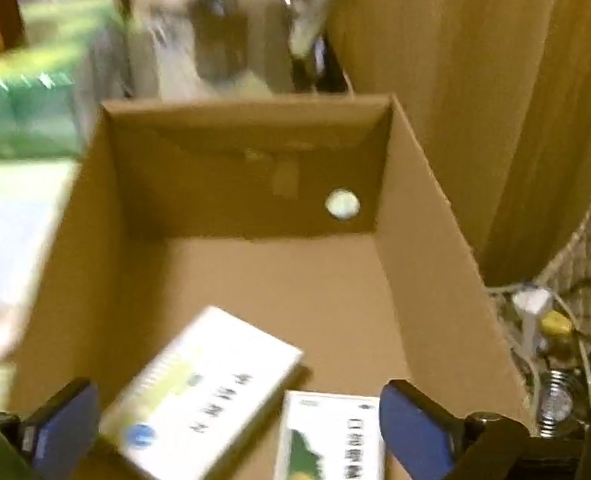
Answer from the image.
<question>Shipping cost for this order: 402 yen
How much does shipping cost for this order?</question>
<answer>402 yen</answer>
<question>For the log: distance between the cardboard box at (432, 213) and the spot at (422, 460)?</question>
<answer>23.4 cm.</answer>
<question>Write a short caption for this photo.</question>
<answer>A gripper reaches over an open brown box with white printed packages inside.</answer>
<question>Which lies at a shorter distance from the camera: the spot at (407, 443) or the spot at (412, 141)?</question>
<answer>The spot at (407, 443).</answer>
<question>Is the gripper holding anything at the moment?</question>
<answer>No, nothing</answer>
<question>Relative to the camera, is the spot at (526, 78) nearer than the cardboard box at (432, 213)? Return a boolean.</question>
<answer>False</answer>
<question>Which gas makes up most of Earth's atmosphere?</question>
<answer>Nitrogen</answer>
<question>the spot at (422, 460) vs the spot at (303, 209), which is further away</question>
<answer>The spot at (303, 209).</answer>
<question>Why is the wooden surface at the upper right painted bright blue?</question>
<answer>It isn't blue; the wooden surface at the upper right is brown.</answer>
